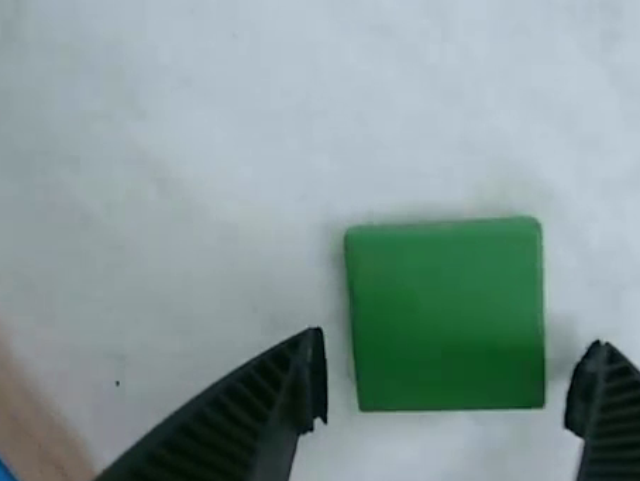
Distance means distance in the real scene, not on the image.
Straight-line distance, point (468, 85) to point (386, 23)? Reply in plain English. roughly 1.8 cm
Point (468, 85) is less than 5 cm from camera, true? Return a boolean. False
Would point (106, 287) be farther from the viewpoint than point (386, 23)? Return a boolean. True
